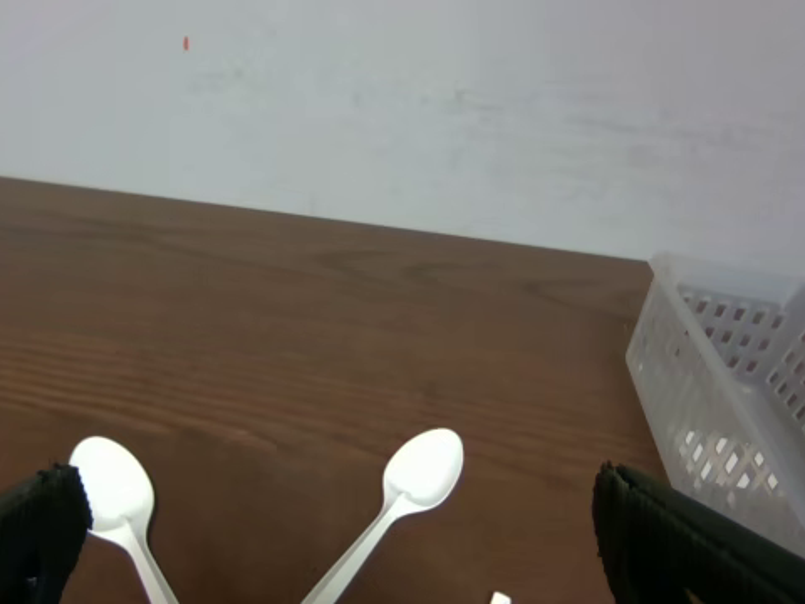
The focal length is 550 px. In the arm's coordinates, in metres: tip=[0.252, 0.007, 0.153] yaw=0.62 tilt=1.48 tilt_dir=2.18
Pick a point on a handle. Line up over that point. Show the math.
Handle: at (347, 564)
Spot straight below the gripper: below the image
Error right in the image ≈ 0.026 m
Error up in the image ≈ 0.095 m
Image right, in the arm's axes = (cos(yaw), sin(yaw)) = (cos(0.62), sin(0.62)) = (0.814, 0.581)
Image up, in the arm's axes = (-sin(yaw), cos(yaw)) = (-0.581, 0.814)
Move = error right * image right + error up * image up = 0.026 * (0.814, 0.581) + 0.095 * (-0.581, 0.814) = (-0.034, 0.092) m
New position = tip + move = (0.252, 0.007) + (-0.034, 0.092) = (0.218, 0.099) m
Length of the move = sqrt((-0.034)^2 + 0.092^2) = 0.098 m
Lined up before moving (within 0.02 m)? 0.098 >= 0.02, so no
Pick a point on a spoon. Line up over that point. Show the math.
Spoon: at (421, 475)
Spot straight below the gripper: below the image
Error right in the image ≈ 0.067 m
Error up in the image ≈ 0.147 m
Image right, in the arm's axes = (cos(yaw), sin(yaw)) = (cos(0.62), sin(0.62)) = (0.814, 0.581)
Image up, in the arm's axes = (-sin(yaw), cos(yaw)) = (-0.581, 0.814)
Move = error right * image right + error up * image up = 0.067 * (0.814, 0.581) + 0.147 * (-0.581, 0.814) = (-0.031, 0.159) m
New position = tip + move = (0.252, 0.007) + (-0.031, 0.159) = (0.221, 0.166) m
Length of the move = sqrt((-0.031)^2 + 0.159^2) = 0.162 m
Lined up before moving (within 0.02 m)? 0.162 >= 0.02, so no
